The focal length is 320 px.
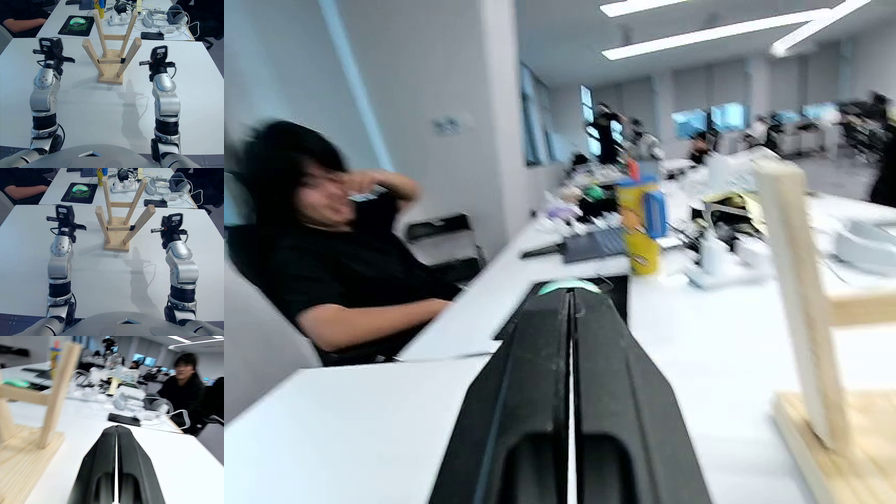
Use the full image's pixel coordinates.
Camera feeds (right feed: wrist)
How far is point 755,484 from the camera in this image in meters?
0.257

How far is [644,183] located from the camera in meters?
0.647

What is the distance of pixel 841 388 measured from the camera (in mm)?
225

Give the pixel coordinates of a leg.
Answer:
(802, 303)

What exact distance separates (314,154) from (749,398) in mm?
1029

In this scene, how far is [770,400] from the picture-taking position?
0.333m

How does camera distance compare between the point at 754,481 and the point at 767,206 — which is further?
the point at 754,481

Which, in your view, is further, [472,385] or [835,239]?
[835,239]

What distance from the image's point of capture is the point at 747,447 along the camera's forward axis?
0.289 meters

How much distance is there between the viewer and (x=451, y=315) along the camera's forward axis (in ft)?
2.263

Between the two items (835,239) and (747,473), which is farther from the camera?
(835,239)

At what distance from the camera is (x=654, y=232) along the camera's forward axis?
25.70 inches

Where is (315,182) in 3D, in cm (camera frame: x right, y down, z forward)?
(-62.7, -23.4, 79.6)

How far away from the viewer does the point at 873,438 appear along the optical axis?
24.1 centimetres

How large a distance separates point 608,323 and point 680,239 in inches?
35.16

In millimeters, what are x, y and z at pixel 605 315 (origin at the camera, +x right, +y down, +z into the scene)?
(10, 10, 78)

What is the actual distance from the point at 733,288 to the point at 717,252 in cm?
7.4

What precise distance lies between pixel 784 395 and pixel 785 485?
83 mm
